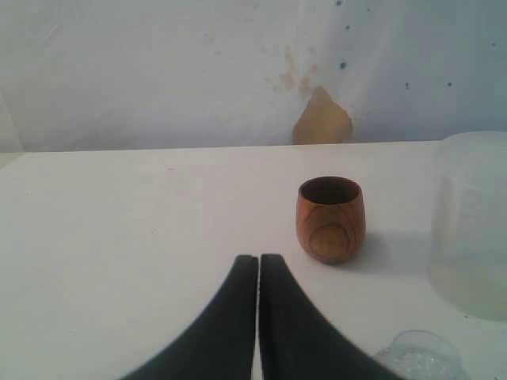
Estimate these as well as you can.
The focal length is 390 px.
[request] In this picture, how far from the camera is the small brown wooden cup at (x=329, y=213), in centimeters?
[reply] 39.2 centimeters.
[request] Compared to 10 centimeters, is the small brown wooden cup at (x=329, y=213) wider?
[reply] No.
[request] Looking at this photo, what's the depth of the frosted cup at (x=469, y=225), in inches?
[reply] 13.8 inches.
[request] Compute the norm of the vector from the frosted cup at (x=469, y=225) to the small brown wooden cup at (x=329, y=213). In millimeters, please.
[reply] 123 millimeters.
